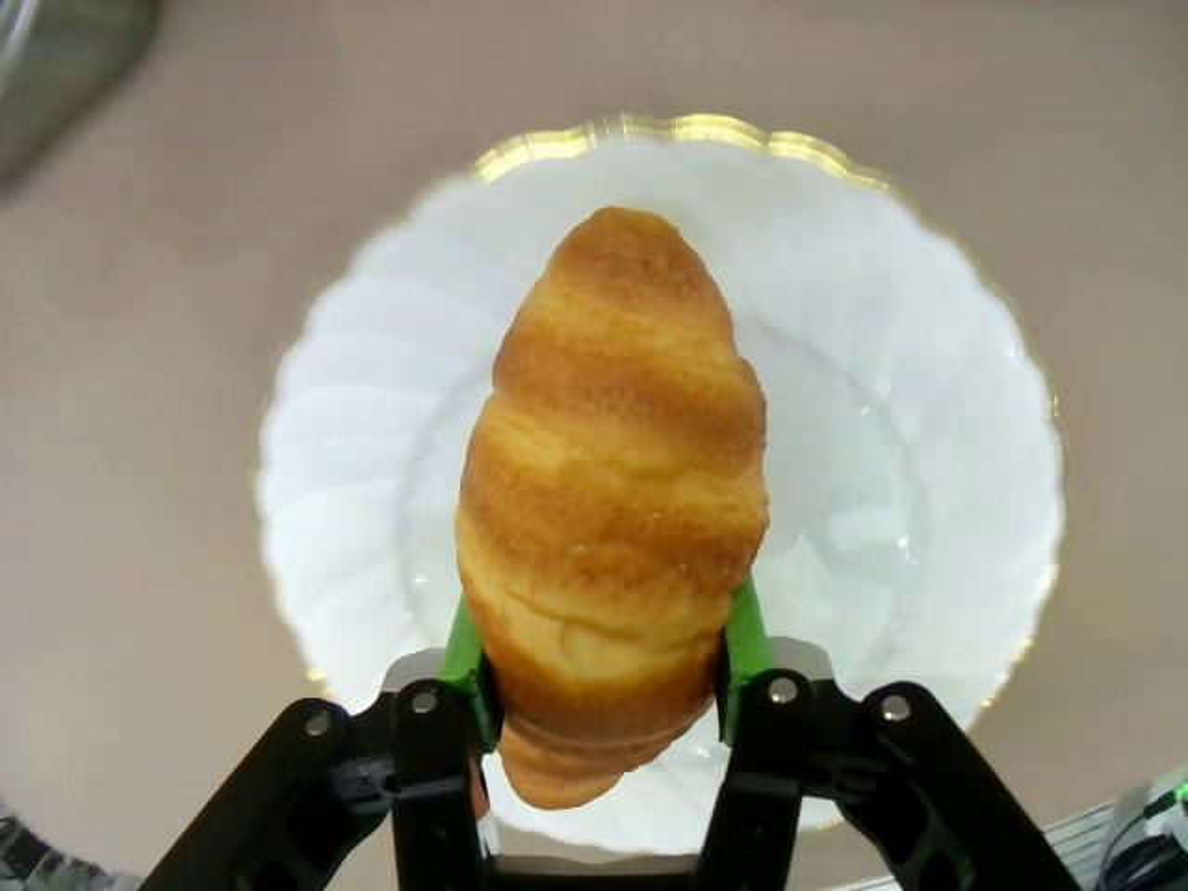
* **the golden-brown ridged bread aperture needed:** 5.3 cm.
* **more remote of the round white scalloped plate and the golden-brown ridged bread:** The round white scalloped plate.
